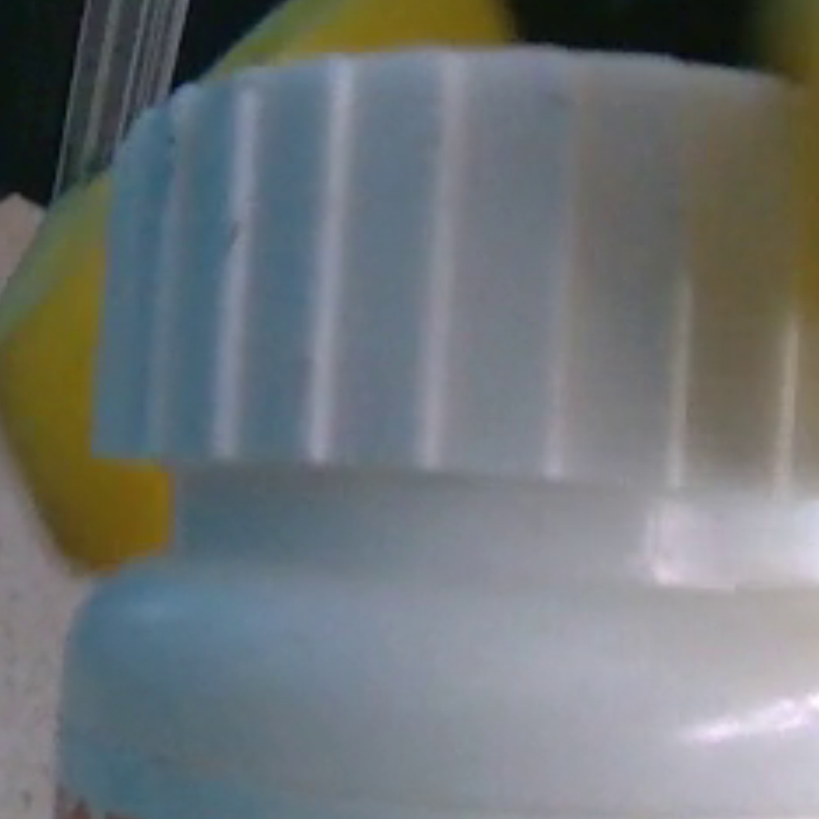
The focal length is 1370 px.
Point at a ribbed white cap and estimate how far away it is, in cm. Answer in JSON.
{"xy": [481, 264], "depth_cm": 4.7}
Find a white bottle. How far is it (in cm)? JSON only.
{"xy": [519, 754], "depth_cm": 4.5}
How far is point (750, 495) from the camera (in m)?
0.049
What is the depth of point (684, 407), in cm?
4.7
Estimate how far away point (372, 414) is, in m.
0.048
